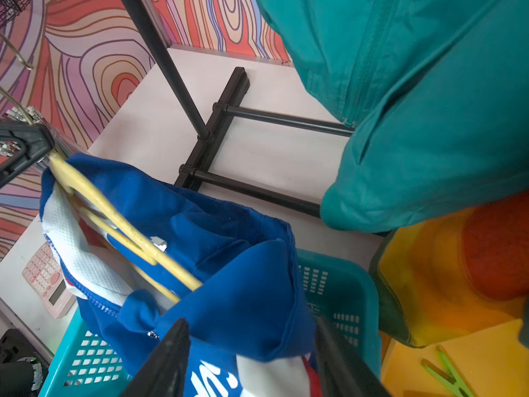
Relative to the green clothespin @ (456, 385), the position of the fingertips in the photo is higher.
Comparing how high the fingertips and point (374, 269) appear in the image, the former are lower.
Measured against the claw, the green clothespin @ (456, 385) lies right.
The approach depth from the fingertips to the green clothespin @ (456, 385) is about 9.2 centimeters.
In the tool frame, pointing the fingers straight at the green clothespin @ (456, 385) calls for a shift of 23.9 centimeters right and 21.7 centimeters down.
